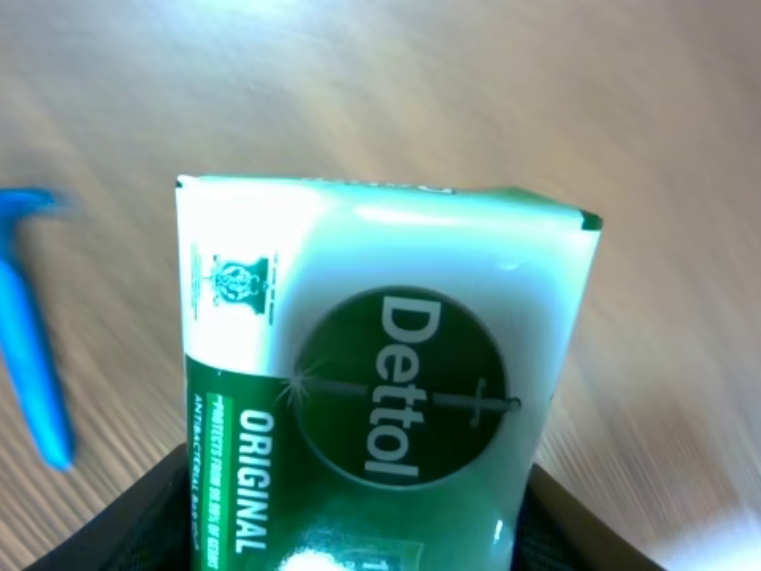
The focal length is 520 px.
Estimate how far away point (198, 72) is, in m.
0.178
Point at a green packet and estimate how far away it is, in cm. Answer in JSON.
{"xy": [381, 298], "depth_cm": 5.9}
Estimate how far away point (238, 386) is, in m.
0.063
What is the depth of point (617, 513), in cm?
24.0
